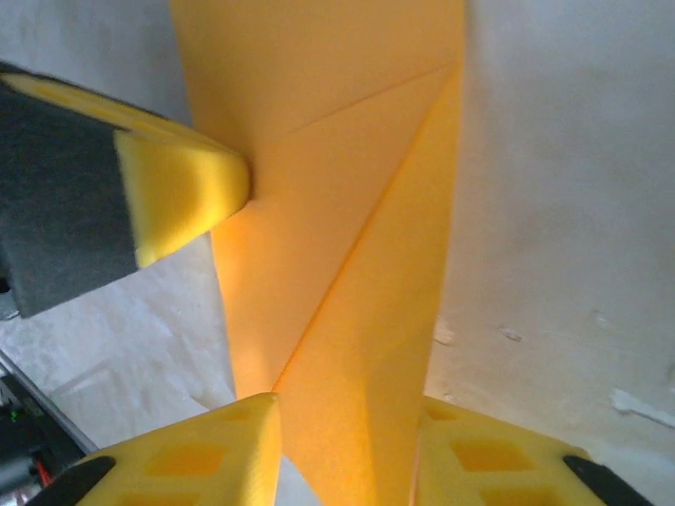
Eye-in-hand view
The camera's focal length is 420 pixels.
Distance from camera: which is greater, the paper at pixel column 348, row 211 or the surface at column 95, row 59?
the surface at column 95, row 59
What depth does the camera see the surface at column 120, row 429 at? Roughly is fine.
approximately 24 centimetres
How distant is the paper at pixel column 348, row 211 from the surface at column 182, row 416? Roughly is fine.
approximately 14 centimetres
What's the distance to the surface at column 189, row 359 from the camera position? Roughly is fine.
approximately 18 centimetres
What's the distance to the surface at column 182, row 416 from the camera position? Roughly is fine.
approximately 19 centimetres
